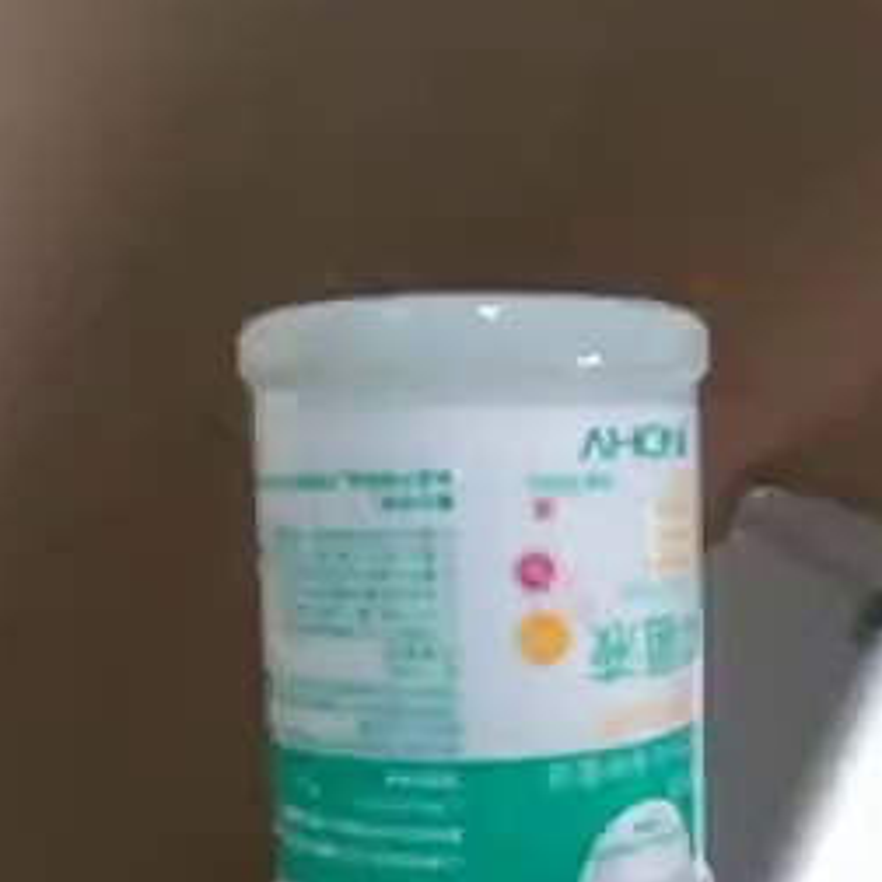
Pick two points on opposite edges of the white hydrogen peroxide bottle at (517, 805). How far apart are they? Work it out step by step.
Physical span ≈ 4.2 cm
Edges: (274, 807), (701, 805)
Span in pixels = sqrt((701 - 274)^2 + (807 - 805)^2) = 427 px
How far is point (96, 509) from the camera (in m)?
0.38
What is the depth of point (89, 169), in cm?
35.4
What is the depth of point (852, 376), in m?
0.43
